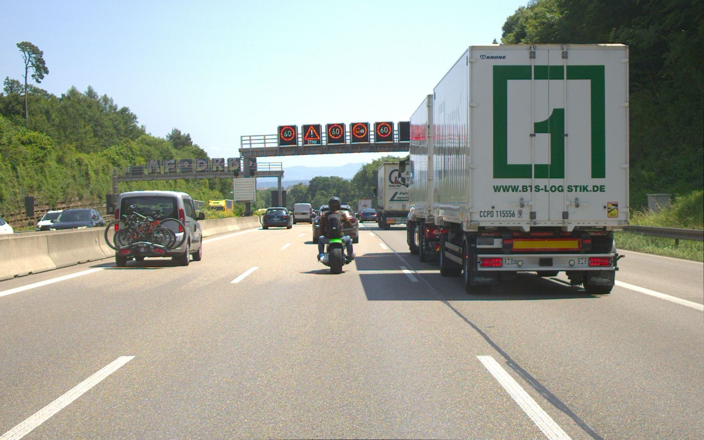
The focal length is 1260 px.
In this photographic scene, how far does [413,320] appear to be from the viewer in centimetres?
1645

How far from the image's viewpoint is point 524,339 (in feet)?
46.3

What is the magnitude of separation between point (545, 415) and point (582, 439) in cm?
78

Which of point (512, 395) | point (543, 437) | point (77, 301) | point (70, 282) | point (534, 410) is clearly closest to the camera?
point (543, 437)

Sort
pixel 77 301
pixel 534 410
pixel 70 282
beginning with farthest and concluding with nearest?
1. pixel 70 282
2. pixel 77 301
3. pixel 534 410

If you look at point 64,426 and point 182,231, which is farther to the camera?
point 182,231

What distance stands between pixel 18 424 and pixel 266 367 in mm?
3352

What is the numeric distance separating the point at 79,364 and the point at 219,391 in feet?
7.28

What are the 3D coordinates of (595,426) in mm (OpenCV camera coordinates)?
(1689, 1438, 8628)

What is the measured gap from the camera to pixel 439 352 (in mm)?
12839

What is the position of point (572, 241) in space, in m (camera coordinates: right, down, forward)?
(3.48, 0.40, 19.63)

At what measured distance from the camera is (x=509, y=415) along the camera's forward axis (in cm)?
909

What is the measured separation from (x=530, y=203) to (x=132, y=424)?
11608mm

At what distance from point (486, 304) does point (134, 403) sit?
10.1 meters

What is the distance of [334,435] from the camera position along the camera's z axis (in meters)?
8.26

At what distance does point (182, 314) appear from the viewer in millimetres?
17050

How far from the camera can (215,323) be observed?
1590 cm

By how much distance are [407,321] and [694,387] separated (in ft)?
19.9

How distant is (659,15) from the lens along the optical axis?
248ft

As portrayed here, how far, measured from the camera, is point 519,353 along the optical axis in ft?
42.1

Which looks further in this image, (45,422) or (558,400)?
(558,400)

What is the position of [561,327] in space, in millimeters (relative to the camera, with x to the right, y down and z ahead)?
(2603, 1365, 15455)

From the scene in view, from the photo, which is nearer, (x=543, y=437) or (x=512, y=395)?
(x=543, y=437)
